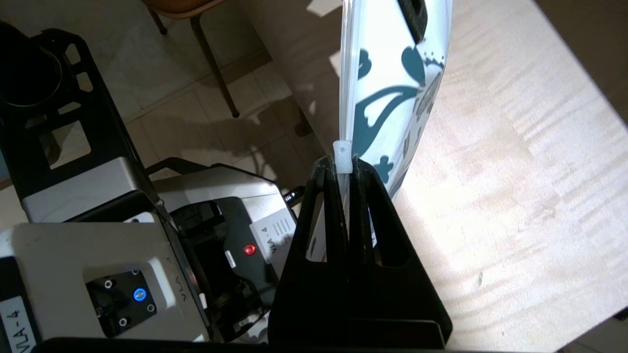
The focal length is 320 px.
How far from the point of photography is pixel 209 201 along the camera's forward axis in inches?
30.03

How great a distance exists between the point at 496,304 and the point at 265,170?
2.806 feet

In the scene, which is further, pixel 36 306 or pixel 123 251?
pixel 123 251

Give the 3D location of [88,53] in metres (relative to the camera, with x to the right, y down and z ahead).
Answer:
(-0.341, -0.184, 0.470)

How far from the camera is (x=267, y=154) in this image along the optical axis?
3.387ft

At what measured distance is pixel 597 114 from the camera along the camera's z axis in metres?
0.256

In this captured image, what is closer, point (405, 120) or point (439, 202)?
point (405, 120)

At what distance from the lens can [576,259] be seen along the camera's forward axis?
0.238 metres

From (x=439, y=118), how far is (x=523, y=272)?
13.3cm

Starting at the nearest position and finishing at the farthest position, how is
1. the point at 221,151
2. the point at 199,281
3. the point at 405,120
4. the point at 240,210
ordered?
the point at 405,120, the point at 199,281, the point at 240,210, the point at 221,151

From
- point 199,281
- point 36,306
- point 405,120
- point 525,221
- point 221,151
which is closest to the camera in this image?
point 405,120

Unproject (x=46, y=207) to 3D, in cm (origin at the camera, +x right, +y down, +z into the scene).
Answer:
(-35.5, 4.1, 41.3)

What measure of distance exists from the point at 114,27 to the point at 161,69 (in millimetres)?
250

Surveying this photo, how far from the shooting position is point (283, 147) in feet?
3.396

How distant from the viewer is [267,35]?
29.5cm

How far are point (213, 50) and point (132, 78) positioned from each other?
0.971ft

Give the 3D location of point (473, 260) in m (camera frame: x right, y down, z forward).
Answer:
(0.119, 0.063, 0.239)

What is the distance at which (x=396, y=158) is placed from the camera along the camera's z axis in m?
0.138

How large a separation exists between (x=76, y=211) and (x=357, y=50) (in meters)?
0.453

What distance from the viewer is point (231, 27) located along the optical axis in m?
1.109

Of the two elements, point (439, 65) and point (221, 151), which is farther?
point (221, 151)

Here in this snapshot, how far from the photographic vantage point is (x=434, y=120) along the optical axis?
256 mm
